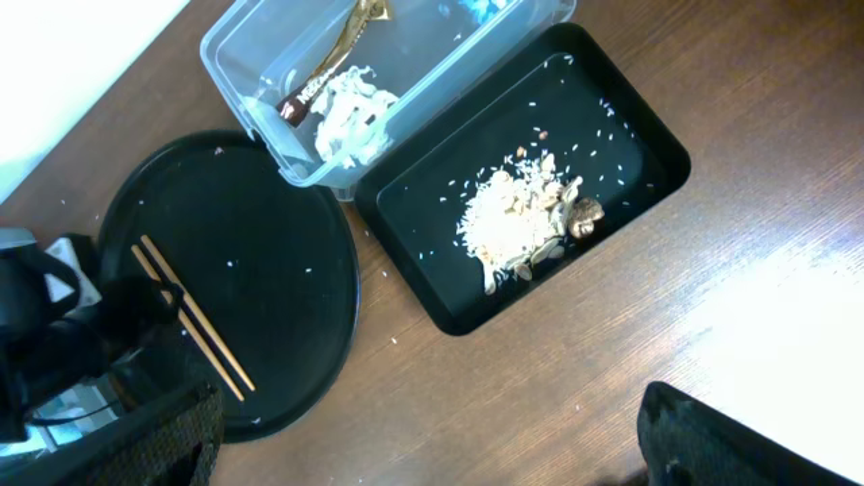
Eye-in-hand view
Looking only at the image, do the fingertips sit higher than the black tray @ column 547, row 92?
No.

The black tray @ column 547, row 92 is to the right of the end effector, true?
Yes.

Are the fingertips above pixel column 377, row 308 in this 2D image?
No.

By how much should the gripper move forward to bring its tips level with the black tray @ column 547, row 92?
15in.

